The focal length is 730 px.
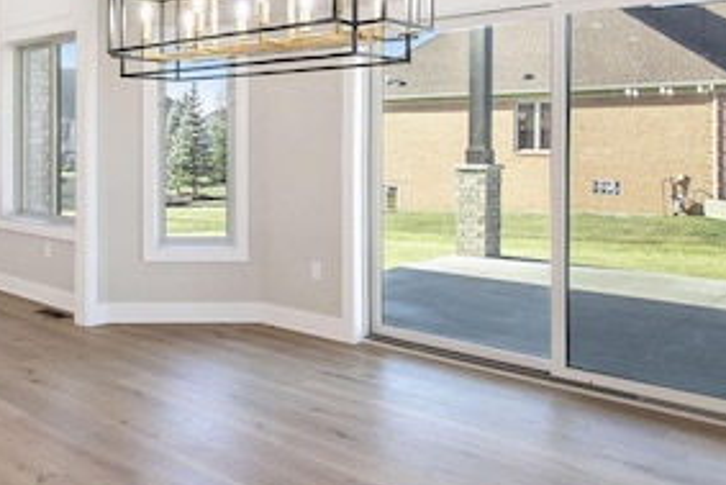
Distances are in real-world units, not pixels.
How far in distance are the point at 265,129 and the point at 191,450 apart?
2522 mm

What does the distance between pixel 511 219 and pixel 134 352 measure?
7.91 feet

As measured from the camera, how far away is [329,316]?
4963 millimetres

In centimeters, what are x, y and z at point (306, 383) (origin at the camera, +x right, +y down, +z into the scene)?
(-33, 74, 409)

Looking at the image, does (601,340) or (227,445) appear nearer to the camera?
(227,445)

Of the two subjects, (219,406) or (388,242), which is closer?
(219,406)

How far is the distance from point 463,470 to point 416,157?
211 centimetres

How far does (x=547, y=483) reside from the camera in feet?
10.3

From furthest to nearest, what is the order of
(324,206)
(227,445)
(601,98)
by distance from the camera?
(324,206) > (601,98) > (227,445)

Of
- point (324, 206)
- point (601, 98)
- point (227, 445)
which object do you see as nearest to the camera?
point (227, 445)

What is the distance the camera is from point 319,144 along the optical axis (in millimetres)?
4878

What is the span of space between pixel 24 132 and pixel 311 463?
4.47 metres

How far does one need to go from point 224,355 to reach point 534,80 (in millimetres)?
2414

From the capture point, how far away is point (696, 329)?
431 cm

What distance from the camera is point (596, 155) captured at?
13.5ft

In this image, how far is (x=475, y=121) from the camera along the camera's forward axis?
4.51 metres

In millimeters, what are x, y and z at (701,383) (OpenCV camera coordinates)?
(1592, 648, 4036)

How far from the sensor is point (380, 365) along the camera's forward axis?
14.6 feet

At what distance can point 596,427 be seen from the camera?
12.2 feet

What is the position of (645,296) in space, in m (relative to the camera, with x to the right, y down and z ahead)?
(1.42, 0.25, 4.21)

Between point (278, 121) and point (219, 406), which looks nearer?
point (219, 406)

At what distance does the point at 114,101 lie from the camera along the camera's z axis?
4995mm

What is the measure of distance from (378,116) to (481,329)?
1481 millimetres
